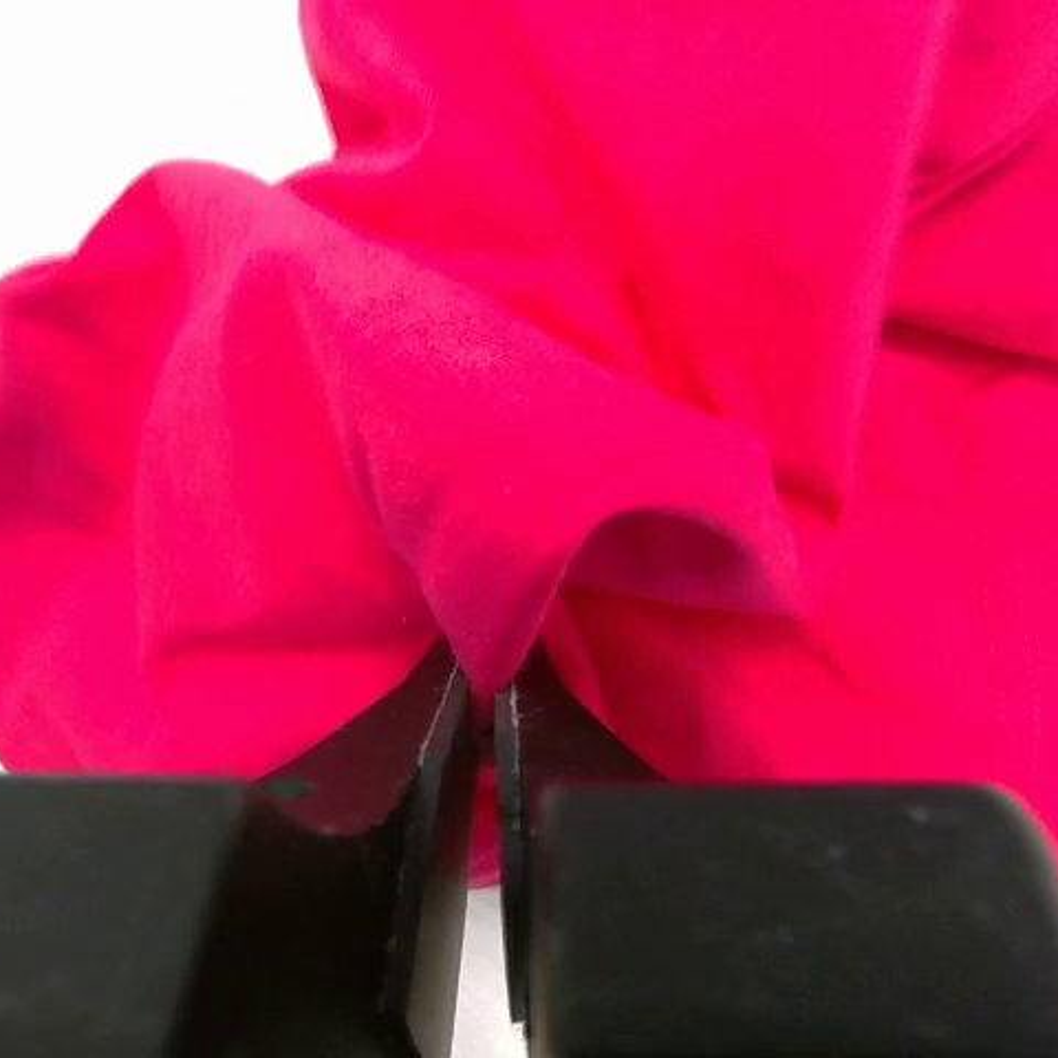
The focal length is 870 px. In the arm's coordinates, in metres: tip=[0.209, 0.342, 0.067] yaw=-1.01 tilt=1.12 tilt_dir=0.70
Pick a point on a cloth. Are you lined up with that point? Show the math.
Cloth: pixel (668, 347)
Where the gripper would land if lowered straight down: (493, 637)
Error right in the picture ≈ 0.032 m
Error up in the picture ≈ 0.047 m
Picture right, in the arm's axes = (cos(yaw), sin(yaw)) = (cos(-1.01), sin(-1.01)) = (0.532, -0.847)
Picture up, in the arm's axes = (-sin(yaw), cos(yaw)) = (0.847, 0.532)
Move = error right × picture right + error up × picture up = 0.032 × (0.532, -0.847) + 0.047 × (0.847, 0.532) = (0.057, -0.002) m
New position = tip + move = (0.209, 0.342) + (0.057, -0.002) = (0.266, 0.340) m
Length of the move = √(0.057² + (-0.002)²) = 0.057 m
Lined up (within 0.02 m)? 0.057 ≥ 0.02, so no
